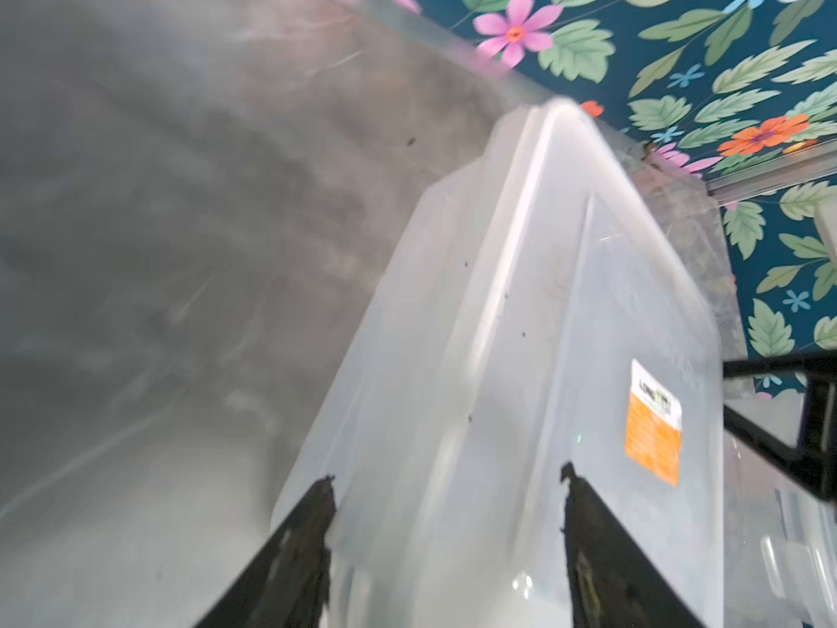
Seen from the camera, the label lies at a depth of 181 mm.
Lining my fingers up with the label takes a sideways move of 89 mm right.
